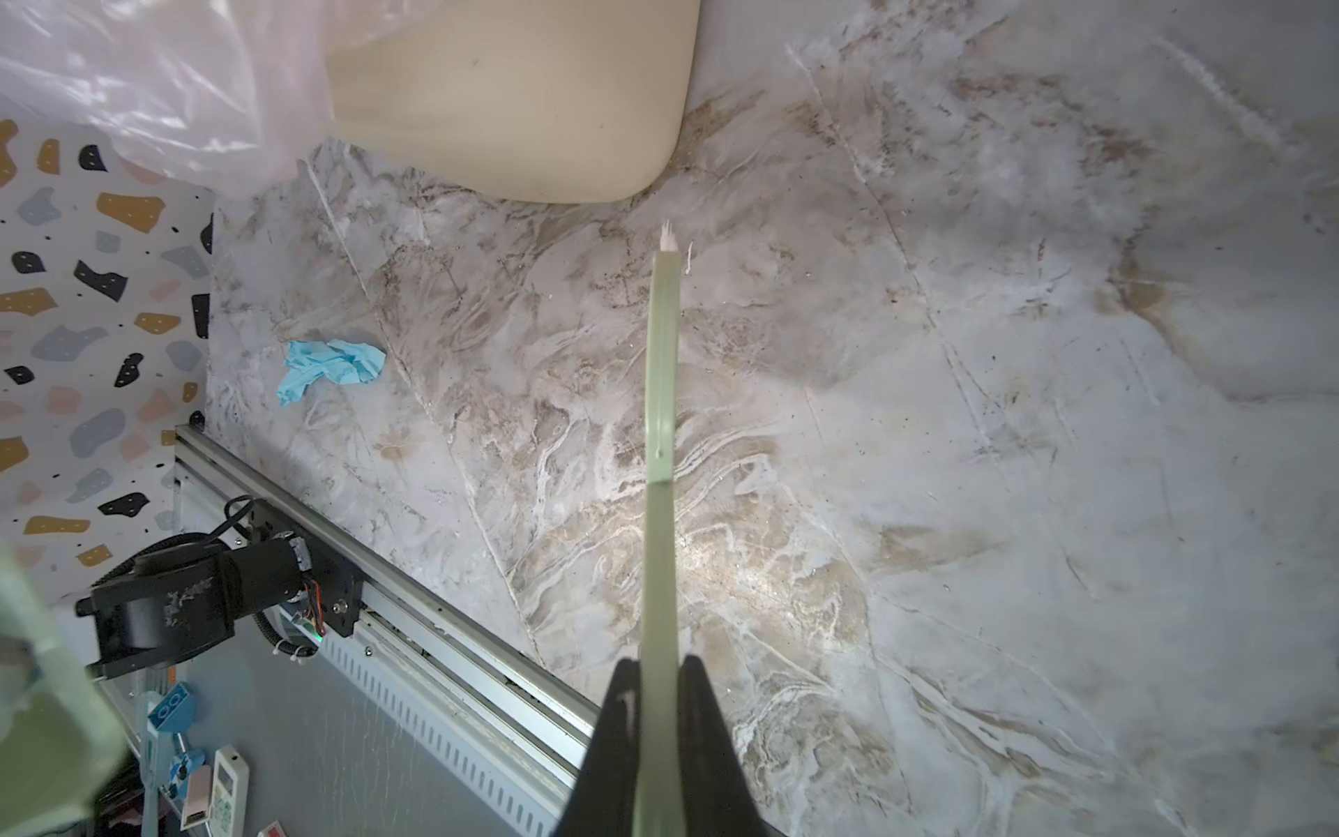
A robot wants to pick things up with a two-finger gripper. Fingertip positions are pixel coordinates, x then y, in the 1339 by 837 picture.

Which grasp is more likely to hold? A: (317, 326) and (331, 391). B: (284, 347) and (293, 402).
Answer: A

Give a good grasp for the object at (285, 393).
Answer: [[323, 330], [332, 390]]

